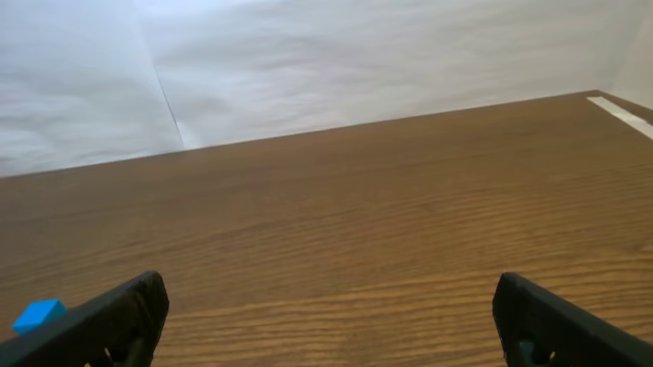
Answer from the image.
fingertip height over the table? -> The drop is 17.8cm.
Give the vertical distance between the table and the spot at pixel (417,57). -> Its height is 11.2cm.
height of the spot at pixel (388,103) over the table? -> Its height is 3.5cm.
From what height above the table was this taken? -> The camera is at 25.7cm.
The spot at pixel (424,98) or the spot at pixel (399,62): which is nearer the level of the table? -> The spot at pixel (424,98) is lower.
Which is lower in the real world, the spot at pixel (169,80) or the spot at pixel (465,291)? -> It's the spot at pixel (465,291).
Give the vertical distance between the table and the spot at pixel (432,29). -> Its height is 15.5cm.
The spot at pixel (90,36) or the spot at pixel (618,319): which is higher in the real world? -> The spot at pixel (90,36) is higher.
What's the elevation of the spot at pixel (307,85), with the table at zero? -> It's 9.0cm up.
